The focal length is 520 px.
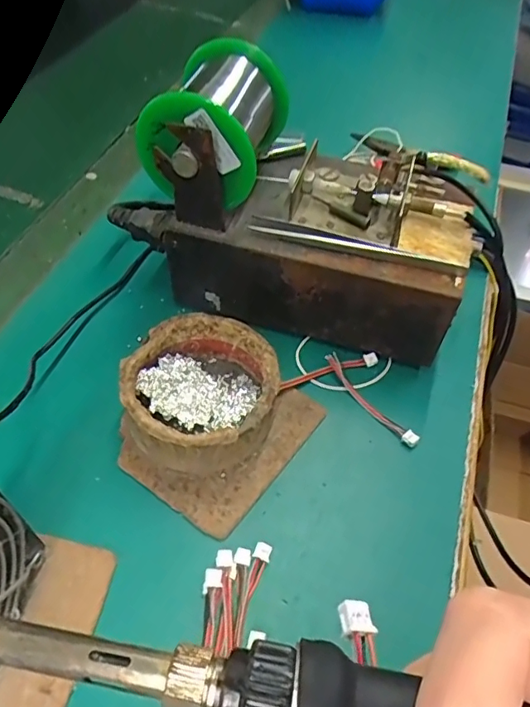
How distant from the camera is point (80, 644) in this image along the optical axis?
109mm

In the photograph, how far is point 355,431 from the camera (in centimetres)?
31.3

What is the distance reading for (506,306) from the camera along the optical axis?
40.4 cm

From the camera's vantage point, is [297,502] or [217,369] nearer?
[297,502]

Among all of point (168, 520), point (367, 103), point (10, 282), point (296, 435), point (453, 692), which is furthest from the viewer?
point (367, 103)

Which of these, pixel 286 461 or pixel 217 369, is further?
pixel 217 369

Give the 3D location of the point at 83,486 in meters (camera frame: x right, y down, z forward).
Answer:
(-0.099, 0.072, 0.286)

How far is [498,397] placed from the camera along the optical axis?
1.133 m

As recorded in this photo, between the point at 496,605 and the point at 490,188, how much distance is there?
1.380 feet

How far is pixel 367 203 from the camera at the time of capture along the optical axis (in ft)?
1.046

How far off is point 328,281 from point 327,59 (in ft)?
3.168

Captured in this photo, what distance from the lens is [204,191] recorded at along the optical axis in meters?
0.293

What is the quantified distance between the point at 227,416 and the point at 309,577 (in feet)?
0.315

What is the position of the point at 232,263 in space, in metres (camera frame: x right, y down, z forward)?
(-0.020, -0.055, 0.323)

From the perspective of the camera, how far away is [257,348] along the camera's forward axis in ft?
0.975

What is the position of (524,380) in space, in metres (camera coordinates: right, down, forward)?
(0.529, 0.055, 1.067)

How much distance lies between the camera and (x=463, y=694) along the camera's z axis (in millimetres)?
91

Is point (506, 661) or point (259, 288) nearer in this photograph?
point (506, 661)

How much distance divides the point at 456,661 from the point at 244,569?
6.95 inches

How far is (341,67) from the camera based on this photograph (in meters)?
1.072

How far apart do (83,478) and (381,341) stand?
19.5 cm

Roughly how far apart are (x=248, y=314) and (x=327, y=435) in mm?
99

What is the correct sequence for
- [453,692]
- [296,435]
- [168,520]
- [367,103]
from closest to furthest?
[453,692], [168,520], [296,435], [367,103]
